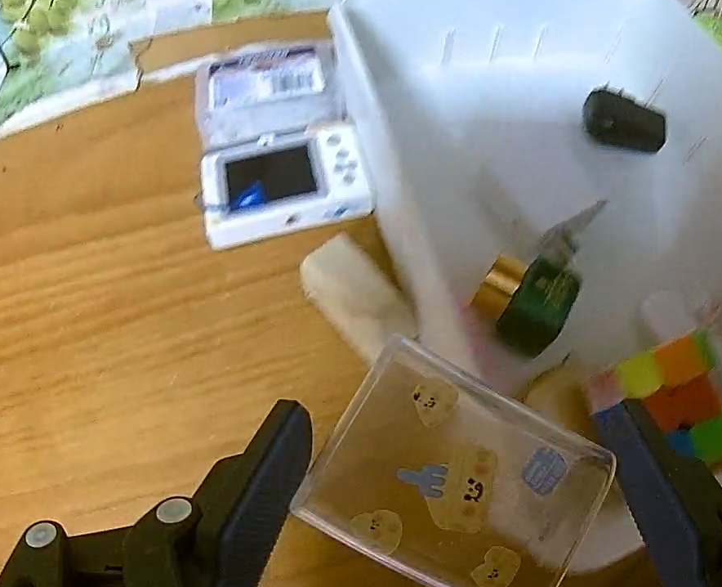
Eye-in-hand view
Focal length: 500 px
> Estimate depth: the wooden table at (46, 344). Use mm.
246
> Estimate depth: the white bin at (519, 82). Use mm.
320
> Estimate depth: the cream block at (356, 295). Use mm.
213
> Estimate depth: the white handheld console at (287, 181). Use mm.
257
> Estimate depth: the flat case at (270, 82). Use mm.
278
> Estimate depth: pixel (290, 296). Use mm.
257
